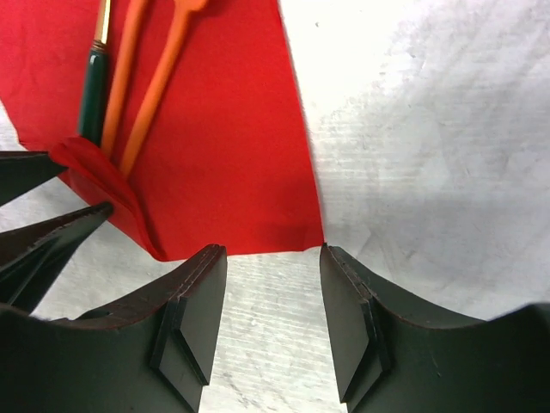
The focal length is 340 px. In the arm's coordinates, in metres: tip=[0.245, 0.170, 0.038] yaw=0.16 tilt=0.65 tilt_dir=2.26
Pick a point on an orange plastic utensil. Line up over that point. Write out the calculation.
Orange plastic utensil: at (126, 165)
Going straight down, the gripper lands at: (292, 220)
Error right in the picture ≈ -0.104 m
Error up in the picture ≈ 0.024 m
Picture right, in the arm's axes = (cos(yaw), sin(yaw)) = (cos(0.16), sin(0.16)) = (0.987, 0.159)
Picture up, in the arm's axes = (-sin(yaw), cos(yaw)) = (-0.159, 0.987)
Move = error right × picture right + error up × picture up = -0.104 × (0.987, 0.159) + 0.024 × (-0.159, 0.987) = (-0.106, 0.007) m
Target = tip + move = (0.245, 0.170) + (-0.106, 0.007) = (0.139, 0.177) m
Distance to move = √((-0.106)² + 0.007²) = 0.106 m
Lined up already (within 0.02 m)? 0.106 ≥ 0.02, so no
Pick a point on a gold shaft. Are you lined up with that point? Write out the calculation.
Gold shaft: at (101, 27)
Going straight down, the gripper lands at: (292, 220)
Error right in the picture ≈ -0.108 m
Error up in the picture ≈ 0.098 m
Picture right, in the arm's axes = (cos(yaw), sin(yaw)) = (cos(0.16), sin(0.16)) = (0.987, 0.159)
Picture up, in the arm's axes = (-sin(yaw), cos(yaw)) = (-0.159, 0.987)
Move = error right × picture right + error up × picture up = -0.108 × (0.987, 0.159) + 0.098 × (-0.159, 0.987) = (-0.122, 0.080) m
Target = tip + move = (0.245, 0.170) + (-0.122, 0.080) = (0.123, 0.250) m
Distance to move = √((-0.122)² + 0.080²) = 0.146 m
Lined up (within 0.02 m)? 0.146 ≥ 0.02, so no
